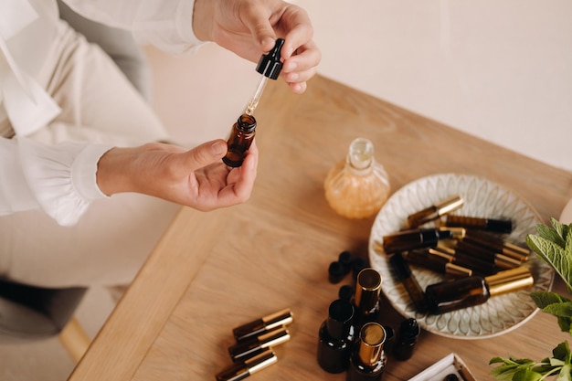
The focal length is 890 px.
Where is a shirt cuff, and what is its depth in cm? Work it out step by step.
Location: (88, 172)
Opposite edges: (85, 198), (91, 145)
Span in the image = √((91 − 85)² + (198 − 145)²) = 53 px
Real span ≈ 6.1 cm
Distance = focal length × real span / span in the image = 890 × 6.1 / 53 = 102.4 cm
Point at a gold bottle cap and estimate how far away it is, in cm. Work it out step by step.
Location: (509, 280)
Opposite edges: (489, 285), (532, 275)
Span in the image = √((532 − 489)² + (285 − 275)²) = 44 px
Real span ≈ 4.7 cm
Distance = focal length × real span / span in the image = 890 × 4.7 / 44 = 95.1 cm
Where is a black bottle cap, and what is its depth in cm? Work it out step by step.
Location: (271, 61)
Opposite edges: (265, 76), (280, 38)
Span in the image = √((280 − 265)² + (76 − 38)²) = 41 px
Real span ≈ 4.1 cm
Distance = focal length × real span / span in the image = 890 × 4.1 / 41 = 89.0 cm
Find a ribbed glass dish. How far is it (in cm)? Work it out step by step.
Location: (473, 206)
Opposite edges: (409, 183), (513, 327)
Span in the image = √((513 − 409)² + (327 − 183)²) = 178 px
Real span ≈ 20.1 cm
Distance = focal length × real span / span in the image = 890 × 20.1 / 178 = 100.5 cm
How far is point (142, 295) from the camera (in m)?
1.005
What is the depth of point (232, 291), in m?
1.007
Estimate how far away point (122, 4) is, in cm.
111.4
